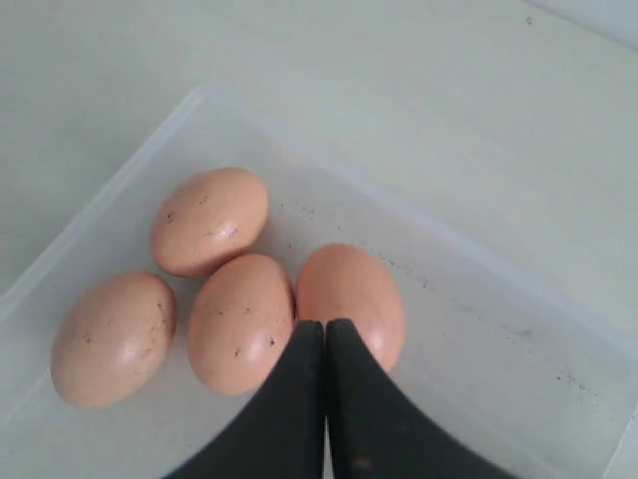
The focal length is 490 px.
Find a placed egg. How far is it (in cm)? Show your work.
Pixel: (114, 338)
Edges: (76, 302), (150, 376)
Size in pixels = sqrt((150 - 76)**2 + (376 - 302)**2) = 105 px
Real size ~ 4.1 cm
Distance = focal length * real size / size in pixels = 490 * 4.1 / 105 = 19.1 cm
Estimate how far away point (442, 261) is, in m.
0.237
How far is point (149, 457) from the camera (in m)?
0.212
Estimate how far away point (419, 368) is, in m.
0.221
